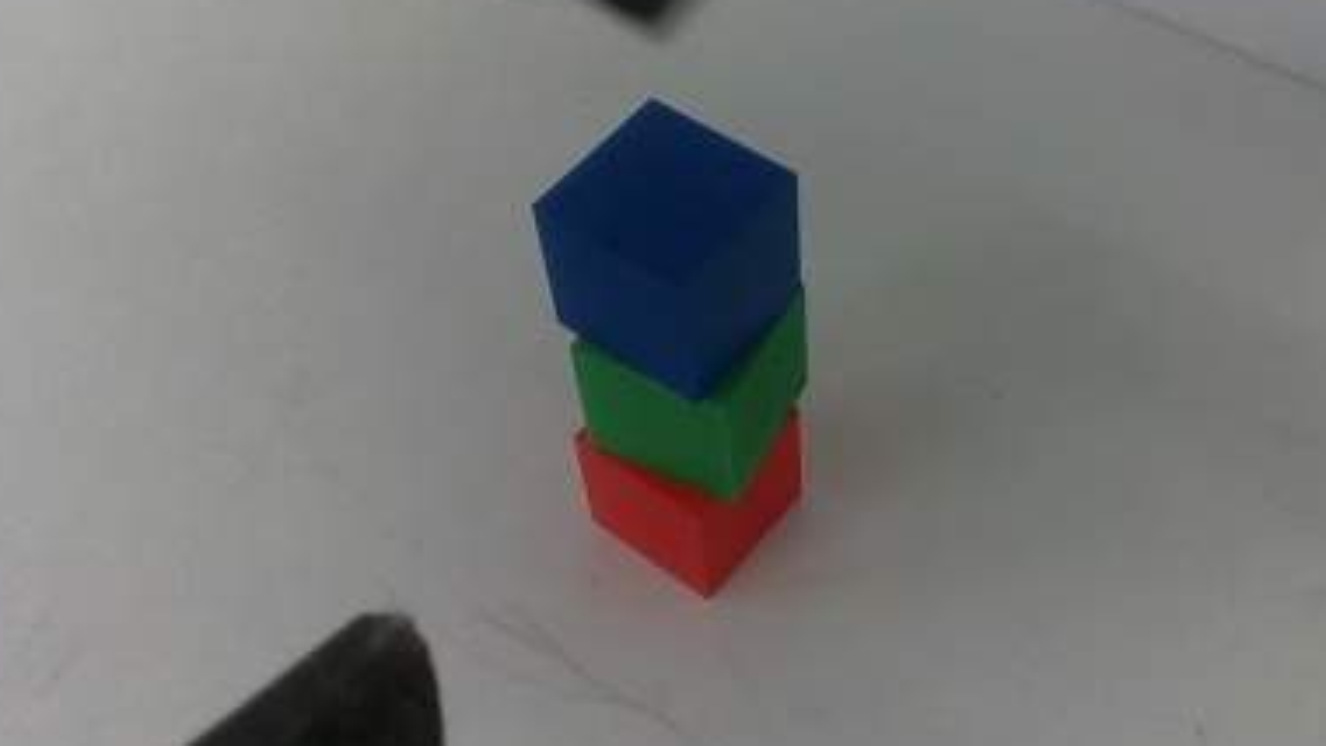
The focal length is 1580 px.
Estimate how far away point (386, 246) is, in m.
0.594
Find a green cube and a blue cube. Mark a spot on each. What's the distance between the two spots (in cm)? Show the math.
Green cube: at (697, 439), depth ≈ 44.6 cm
Blue cube: at (669, 215), depth ≈ 40.4 cm
Gap in the image plane ≈ 6.1 cm
Depth gap = 44.6 − 40.4 = 4.2 cm
Straight-line distance = √(gap in the image plane² + depth gap²) = √(6.1² + 4.2²) = 7.4 cm
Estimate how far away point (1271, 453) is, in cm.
54.7
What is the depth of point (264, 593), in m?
0.503
